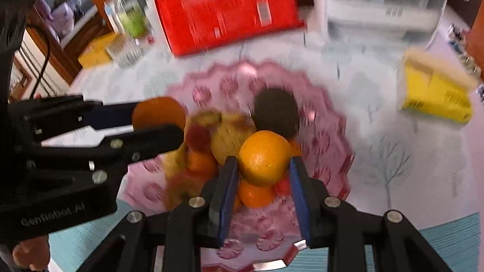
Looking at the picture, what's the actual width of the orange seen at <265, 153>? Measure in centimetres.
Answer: 2.9 cm
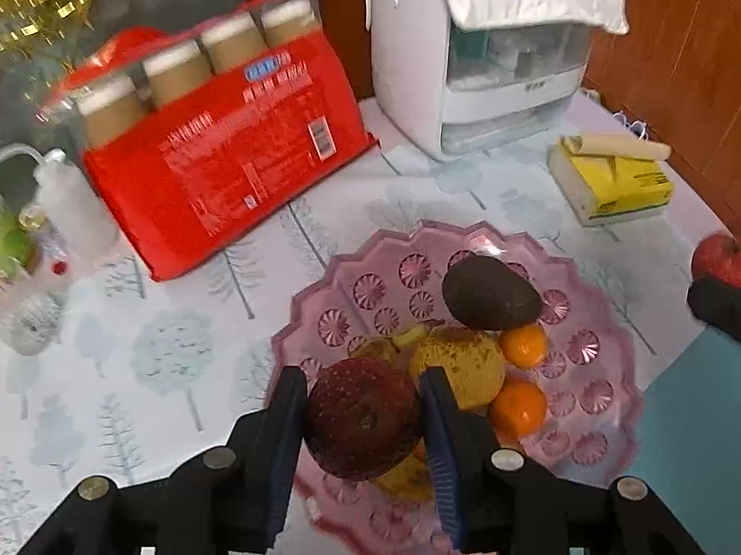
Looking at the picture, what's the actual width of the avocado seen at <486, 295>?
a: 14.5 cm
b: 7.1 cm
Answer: b
